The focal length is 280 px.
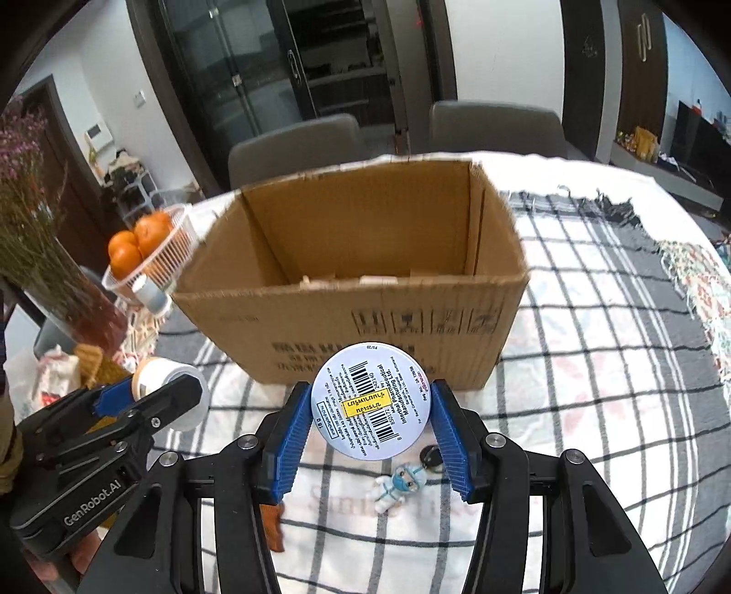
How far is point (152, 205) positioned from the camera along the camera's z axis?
1.31 metres

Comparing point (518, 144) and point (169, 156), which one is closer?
point (518, 144)

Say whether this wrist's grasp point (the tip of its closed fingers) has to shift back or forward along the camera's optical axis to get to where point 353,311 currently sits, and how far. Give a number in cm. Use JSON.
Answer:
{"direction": "forward", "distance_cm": 2.1}

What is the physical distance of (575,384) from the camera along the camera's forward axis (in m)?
0.22

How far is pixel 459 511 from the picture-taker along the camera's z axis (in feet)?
0.59

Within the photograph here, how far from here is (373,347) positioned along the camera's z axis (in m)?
0.11

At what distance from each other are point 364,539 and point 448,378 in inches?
6.12

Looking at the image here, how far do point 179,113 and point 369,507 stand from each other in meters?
1.93

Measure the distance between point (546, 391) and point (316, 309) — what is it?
222 millimetres

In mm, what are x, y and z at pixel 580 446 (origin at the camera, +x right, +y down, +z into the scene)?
(192, 119, 182)

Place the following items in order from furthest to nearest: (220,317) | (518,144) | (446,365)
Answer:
1. (518,144)
2. (446,365)
3. (220,317)

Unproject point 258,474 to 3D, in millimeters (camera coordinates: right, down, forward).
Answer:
(-31, 44, 64)

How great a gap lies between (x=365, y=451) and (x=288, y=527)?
0.589 ft

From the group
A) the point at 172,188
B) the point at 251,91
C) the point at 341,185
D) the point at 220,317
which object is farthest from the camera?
the point at 172,188

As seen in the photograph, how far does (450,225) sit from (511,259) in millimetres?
128

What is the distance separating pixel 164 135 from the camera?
108.4 cm

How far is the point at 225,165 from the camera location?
1.45 meters

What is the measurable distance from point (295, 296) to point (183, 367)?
0.08 metres

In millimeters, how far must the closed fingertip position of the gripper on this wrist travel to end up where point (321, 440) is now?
142

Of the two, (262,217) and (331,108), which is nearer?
(262,217)

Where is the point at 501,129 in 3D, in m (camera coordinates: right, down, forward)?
(0.318, -0.446, 0.518)

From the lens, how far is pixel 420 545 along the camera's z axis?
16.8cm

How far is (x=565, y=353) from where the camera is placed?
0.24 meters

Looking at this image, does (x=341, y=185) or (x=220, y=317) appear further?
(x=341, y=185)

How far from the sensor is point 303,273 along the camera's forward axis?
338 mm

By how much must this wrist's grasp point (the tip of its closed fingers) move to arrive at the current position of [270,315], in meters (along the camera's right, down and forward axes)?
(-0.061, -0.036, 0.033)

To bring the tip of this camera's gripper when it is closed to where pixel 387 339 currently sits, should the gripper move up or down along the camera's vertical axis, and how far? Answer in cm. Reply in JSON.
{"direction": "up", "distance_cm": 2.2}
